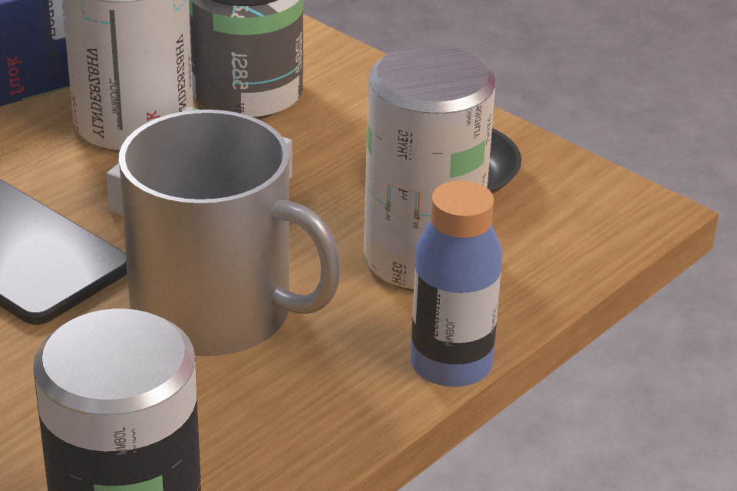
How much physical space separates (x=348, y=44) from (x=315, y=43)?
23 millimetres

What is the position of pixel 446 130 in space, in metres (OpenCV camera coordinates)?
(0.040, -0.059, 0.877)

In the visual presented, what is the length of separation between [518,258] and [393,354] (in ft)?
0.37

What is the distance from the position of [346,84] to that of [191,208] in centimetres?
30.0

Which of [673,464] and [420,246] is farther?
[673,464]

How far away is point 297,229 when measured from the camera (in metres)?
0.99

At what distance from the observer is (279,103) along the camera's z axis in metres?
1.07

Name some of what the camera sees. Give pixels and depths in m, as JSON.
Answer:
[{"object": "can", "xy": [420, 146], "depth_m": 0.883}, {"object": "bottle", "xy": [456, 288], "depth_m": 0.842}]

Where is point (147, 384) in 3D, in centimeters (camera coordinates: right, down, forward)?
(-8.9, 5.6, 69.1)

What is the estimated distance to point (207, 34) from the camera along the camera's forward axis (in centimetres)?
104.5

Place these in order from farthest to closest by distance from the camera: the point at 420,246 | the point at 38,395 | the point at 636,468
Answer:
1. the point at 636,468
2. the point at 420,246
3. the point at 38,395

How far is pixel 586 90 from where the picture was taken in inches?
101.69

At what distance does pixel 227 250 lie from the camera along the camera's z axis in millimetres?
857

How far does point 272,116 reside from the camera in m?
1.08

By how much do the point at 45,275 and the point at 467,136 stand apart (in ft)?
0.79

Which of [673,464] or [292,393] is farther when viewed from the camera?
[673,464]

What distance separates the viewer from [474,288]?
84.4cm

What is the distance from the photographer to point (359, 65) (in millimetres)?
1138
